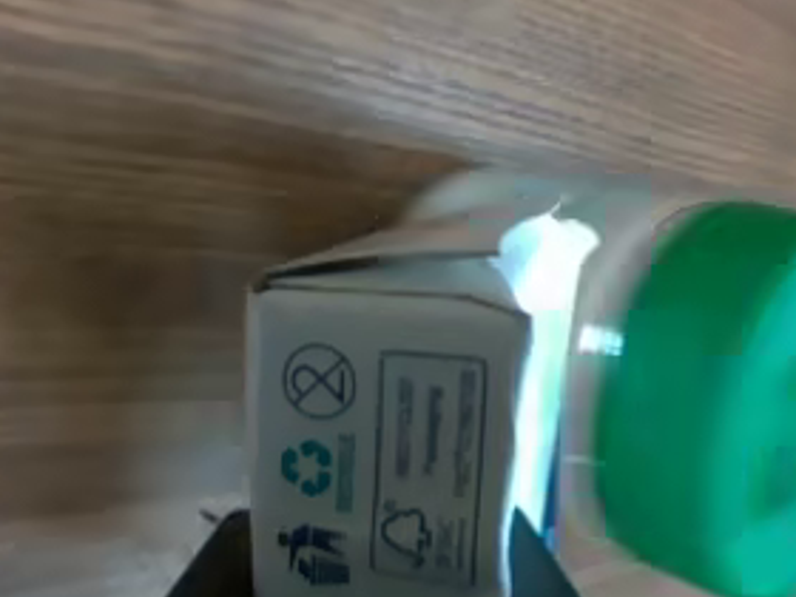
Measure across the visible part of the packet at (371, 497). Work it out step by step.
True size ≈ 2.2 cm
Edge pixels: (251, 497), (510, 497)
Apparent size = 510 − 251 = 259 px
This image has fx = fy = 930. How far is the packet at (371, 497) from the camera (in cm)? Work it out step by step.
Distance from the camera = focal length × true size / apparent size = 930 × 2.2 / 259 = 7.9 cm
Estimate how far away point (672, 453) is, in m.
0.143
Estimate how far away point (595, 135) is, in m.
0.239
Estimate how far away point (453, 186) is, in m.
0.210
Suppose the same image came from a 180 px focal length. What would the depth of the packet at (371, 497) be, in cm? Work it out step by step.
Distance from the camera = focal length × true size / apparent size = 180 × 2.2 / 259 = 1.5 cm
